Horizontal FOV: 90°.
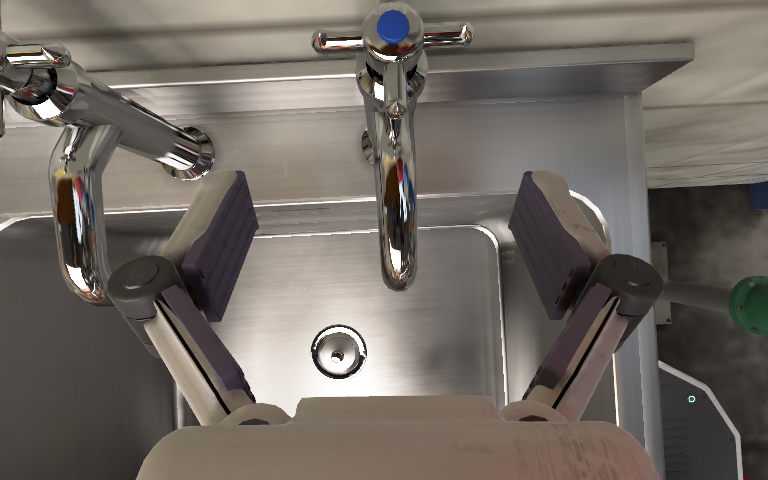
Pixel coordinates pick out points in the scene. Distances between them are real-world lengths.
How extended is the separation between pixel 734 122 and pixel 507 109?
1.331ft

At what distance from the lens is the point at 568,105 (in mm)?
349

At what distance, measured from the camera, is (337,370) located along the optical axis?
61.9 cm

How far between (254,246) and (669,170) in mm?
937

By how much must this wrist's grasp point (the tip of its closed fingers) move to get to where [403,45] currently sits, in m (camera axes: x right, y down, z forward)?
(0.008, -0.069, 0.028)

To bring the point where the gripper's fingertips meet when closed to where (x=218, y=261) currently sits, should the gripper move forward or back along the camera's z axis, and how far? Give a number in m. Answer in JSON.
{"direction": "back", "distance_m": 0.028}

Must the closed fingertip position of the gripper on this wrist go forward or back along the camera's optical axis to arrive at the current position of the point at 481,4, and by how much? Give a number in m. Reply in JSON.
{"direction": "forward", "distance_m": 0.099}

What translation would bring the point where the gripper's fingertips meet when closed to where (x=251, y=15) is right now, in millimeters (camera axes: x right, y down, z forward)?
(-81, -123, 98)

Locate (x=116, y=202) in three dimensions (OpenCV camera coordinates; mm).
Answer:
(-240, -34, 347)

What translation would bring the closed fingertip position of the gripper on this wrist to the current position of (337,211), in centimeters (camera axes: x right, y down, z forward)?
(-4.9, -1.7, 27.3)

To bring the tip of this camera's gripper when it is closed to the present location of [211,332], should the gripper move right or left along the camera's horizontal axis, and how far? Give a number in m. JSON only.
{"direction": "left", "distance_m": 0.037}

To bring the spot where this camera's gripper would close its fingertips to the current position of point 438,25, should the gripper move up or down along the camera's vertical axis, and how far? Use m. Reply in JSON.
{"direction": "up", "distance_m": 0.079}

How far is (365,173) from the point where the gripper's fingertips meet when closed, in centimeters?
21.8

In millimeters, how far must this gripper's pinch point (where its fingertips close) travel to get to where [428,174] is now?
221

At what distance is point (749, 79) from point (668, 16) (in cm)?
20.2

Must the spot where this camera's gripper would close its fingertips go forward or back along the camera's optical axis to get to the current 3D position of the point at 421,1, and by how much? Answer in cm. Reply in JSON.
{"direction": "forward", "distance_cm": 9.3}

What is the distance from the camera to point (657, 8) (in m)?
0.248

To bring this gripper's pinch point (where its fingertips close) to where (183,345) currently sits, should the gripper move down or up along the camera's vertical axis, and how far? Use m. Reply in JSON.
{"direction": "down", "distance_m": 0.035}

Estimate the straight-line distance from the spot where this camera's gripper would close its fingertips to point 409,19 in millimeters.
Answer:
85

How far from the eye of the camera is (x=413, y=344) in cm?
62.6
